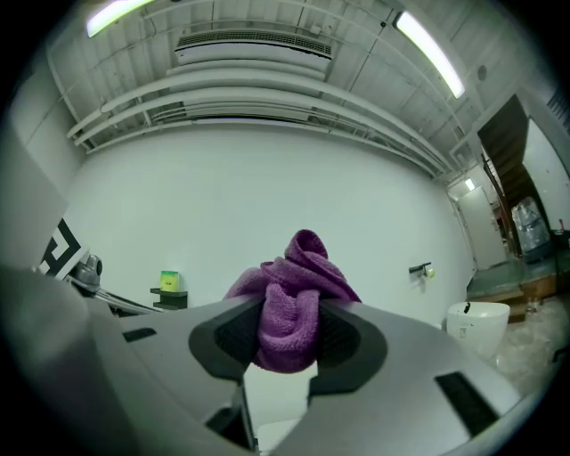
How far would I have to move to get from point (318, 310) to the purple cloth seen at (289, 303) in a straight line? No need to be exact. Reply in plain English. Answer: Looks like 2 cm.
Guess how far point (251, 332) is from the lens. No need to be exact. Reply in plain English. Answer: About 8 cm.
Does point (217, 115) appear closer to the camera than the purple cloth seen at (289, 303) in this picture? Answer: no
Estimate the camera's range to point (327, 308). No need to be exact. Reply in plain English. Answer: Its depth is about 8 cm.
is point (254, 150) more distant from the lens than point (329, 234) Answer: yes
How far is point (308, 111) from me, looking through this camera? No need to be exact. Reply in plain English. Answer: I'd estimate 104 cm.
